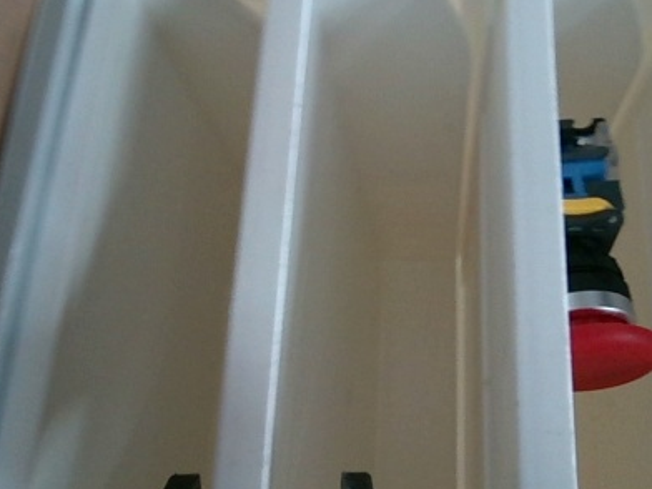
pixel x=276, y=439 depth from viewpoint: 0.152 m.
depth at the cabinet seen at x=290, y=195: 0.167 m.
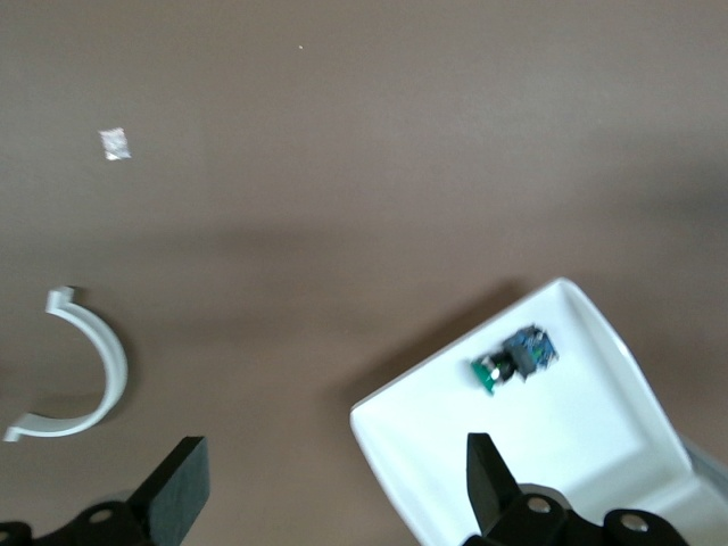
pixel x=173, y=107 depth from viewpoint: 0.449 m.
depth at the white curved clip seen at x=115, y=366: 0.491 m.
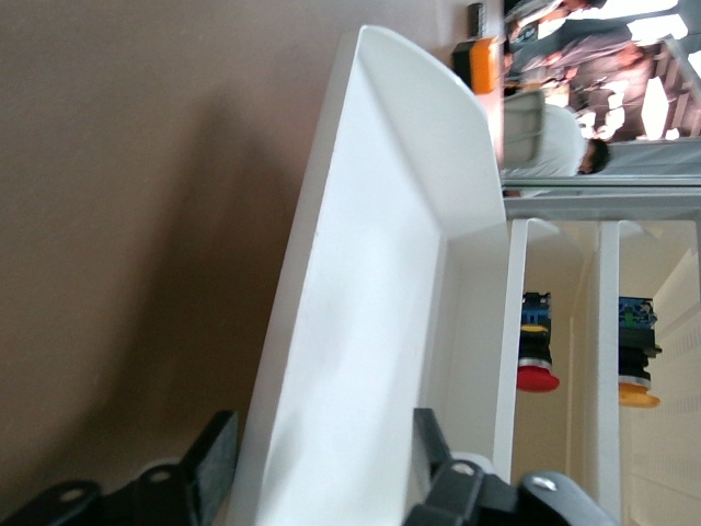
the red-capped seen at x=537, y=345 depth from viewpoint: 0.337 m.
depth at the yellow-capped button seen at x=638, y=357: 0.310 m.
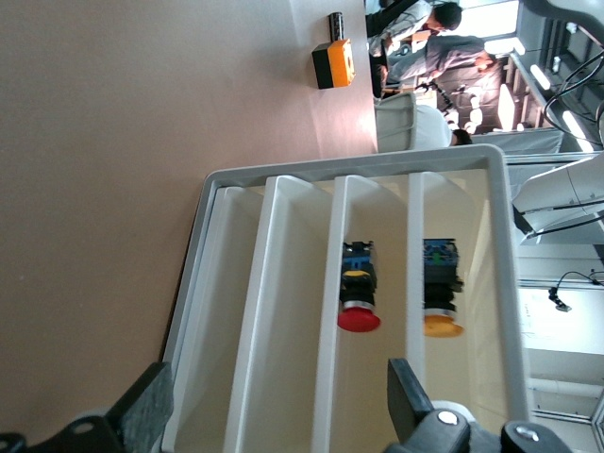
the red button seen at x=358, y=300 depth from viewpoint: 0.313 m.
depth at the orange box seen at x=332, y=64: 0.722 m.
